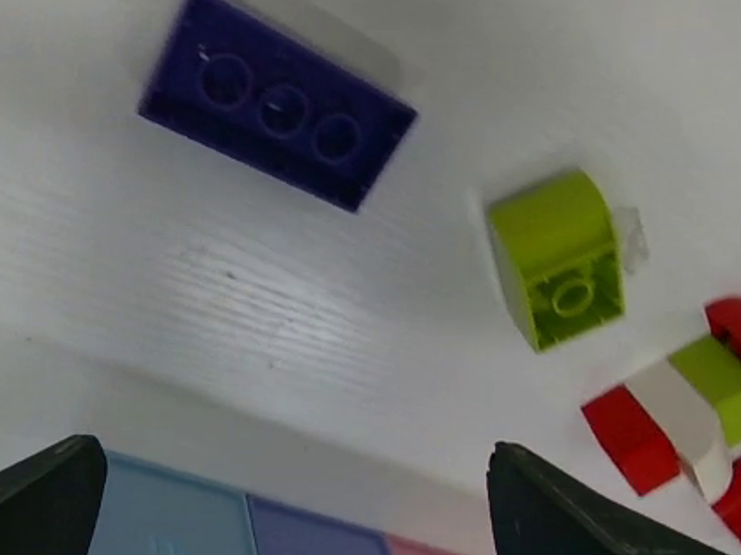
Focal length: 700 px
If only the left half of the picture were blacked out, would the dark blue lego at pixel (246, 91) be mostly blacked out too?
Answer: yes
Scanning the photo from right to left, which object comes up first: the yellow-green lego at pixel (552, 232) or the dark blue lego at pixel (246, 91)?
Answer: the yellow-green lego
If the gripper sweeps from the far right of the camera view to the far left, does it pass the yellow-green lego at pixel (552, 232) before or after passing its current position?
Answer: before
